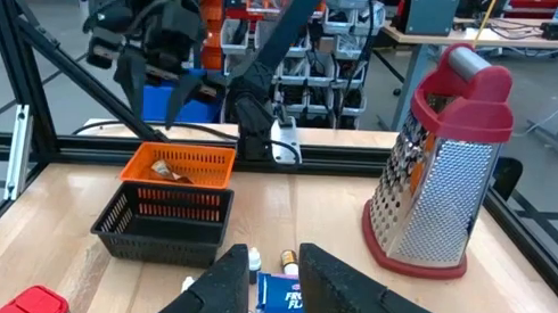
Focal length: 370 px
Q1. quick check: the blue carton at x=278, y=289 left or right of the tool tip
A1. right

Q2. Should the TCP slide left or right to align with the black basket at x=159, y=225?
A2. left

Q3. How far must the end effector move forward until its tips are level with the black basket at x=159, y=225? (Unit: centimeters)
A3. 37.2 centimeters

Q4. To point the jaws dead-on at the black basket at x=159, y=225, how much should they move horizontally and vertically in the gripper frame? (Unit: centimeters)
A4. 11.7 centimeters to the left, then 16.5 centimeters down

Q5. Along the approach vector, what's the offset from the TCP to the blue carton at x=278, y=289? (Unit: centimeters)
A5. 13.2 centimeters

